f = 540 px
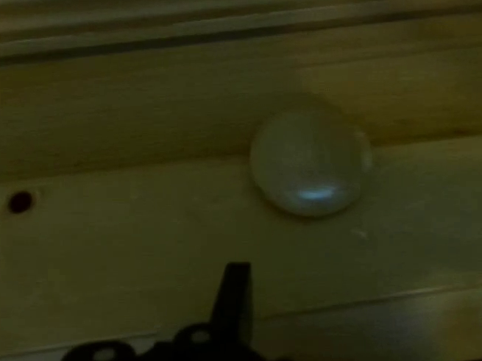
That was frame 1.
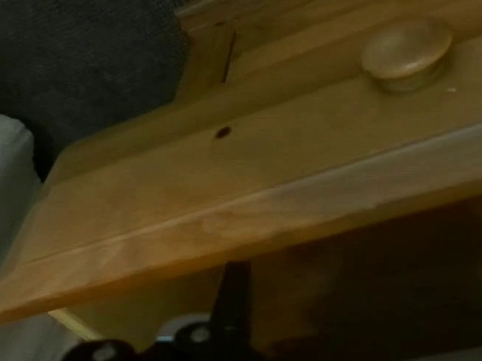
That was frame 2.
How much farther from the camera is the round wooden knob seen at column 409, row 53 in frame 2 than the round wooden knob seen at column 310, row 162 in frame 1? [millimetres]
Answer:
60 mm
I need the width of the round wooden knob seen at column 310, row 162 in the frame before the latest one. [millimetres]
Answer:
45 mm
